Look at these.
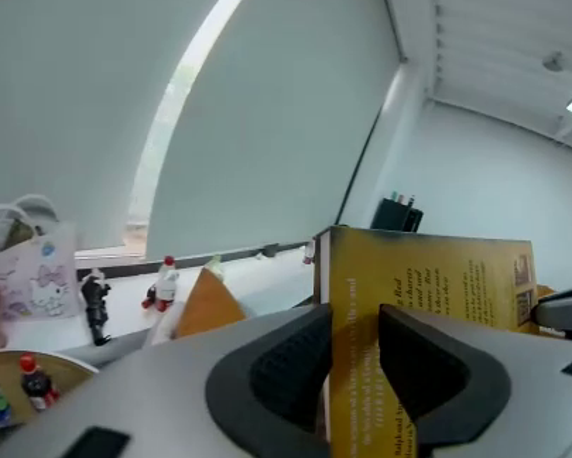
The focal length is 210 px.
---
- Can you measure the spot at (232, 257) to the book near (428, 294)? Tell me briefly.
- Close to 1.25 m.
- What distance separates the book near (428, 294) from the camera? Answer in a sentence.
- It's roughly 0.10 m from the lens.
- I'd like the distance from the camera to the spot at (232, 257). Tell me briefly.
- Roughly 1.28 m.
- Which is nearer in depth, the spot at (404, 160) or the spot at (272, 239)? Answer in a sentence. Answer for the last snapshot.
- The spot at (272, 239) is nearer the lens.
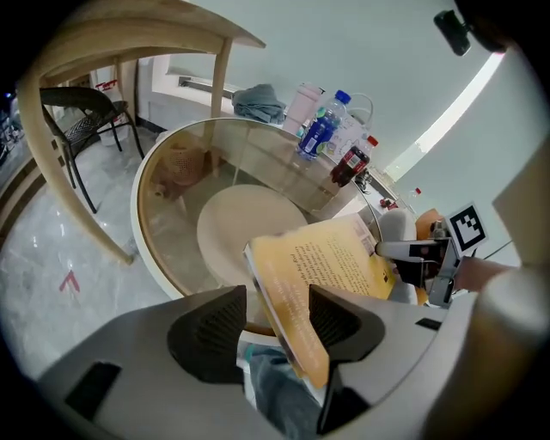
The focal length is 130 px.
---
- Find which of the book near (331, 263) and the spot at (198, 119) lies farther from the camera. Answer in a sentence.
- My answer is the spot at (198, 119).
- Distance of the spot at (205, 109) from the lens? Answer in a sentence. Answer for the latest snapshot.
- That's 0.52 m.
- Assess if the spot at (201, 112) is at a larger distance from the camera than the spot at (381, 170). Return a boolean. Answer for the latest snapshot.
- False
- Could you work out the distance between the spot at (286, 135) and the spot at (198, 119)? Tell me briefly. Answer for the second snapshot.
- 0.57 m or so.
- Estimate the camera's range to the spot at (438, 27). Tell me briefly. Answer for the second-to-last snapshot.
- 1.18 m.
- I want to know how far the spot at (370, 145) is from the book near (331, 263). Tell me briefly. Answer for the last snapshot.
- Straight line: 0.30 m.
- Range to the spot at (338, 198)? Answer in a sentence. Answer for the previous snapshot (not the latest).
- It's about 1.96 m away.
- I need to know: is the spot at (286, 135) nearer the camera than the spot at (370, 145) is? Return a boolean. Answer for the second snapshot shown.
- False
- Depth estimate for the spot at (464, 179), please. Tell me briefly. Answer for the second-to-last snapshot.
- Roughly 2.06 m from the viewpoint.
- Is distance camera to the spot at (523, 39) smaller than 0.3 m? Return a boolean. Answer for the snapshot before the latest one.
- False
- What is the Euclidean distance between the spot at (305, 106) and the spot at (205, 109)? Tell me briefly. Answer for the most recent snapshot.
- Roughly 0.53 m in a straight line.
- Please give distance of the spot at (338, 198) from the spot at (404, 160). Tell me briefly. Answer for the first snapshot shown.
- ~1.37 m
